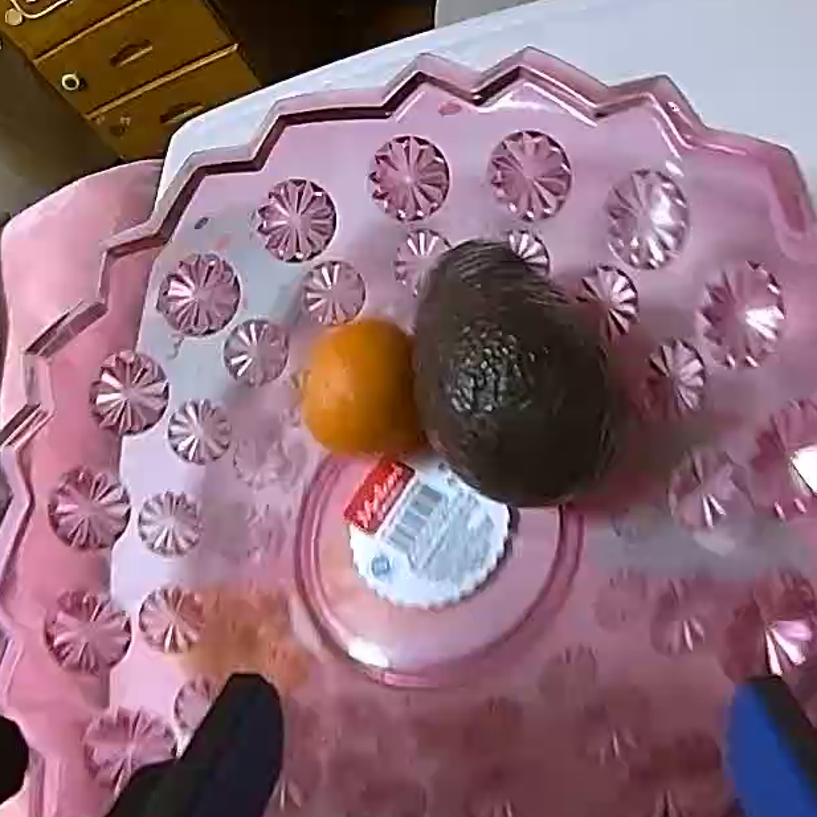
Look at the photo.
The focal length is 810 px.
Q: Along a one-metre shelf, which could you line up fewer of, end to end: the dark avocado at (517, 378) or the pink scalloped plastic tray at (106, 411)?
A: The pink scalloped plastic tray
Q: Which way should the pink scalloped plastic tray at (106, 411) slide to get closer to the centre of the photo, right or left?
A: Right
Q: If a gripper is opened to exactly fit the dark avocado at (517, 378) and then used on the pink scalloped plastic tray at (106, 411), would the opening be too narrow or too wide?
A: Too narrow
